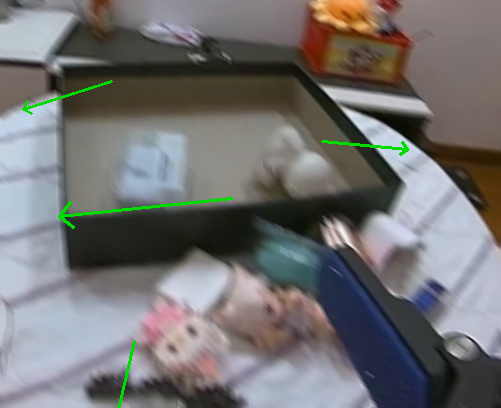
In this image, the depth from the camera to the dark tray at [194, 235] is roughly 32 cm.
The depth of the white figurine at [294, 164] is 39 cm.
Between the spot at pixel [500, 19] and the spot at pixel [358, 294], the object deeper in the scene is the spot at pixel [500, 19].
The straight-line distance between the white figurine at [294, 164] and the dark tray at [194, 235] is 12 cm.
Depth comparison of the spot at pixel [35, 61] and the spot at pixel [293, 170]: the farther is the spot at pixel [35, 61].
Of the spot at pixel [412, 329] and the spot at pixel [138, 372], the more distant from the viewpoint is the spot at pixel [138, 372].
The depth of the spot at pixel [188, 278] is 31 cm.
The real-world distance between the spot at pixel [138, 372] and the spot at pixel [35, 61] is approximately 108 cm.
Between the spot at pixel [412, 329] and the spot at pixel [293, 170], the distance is 31 cm.
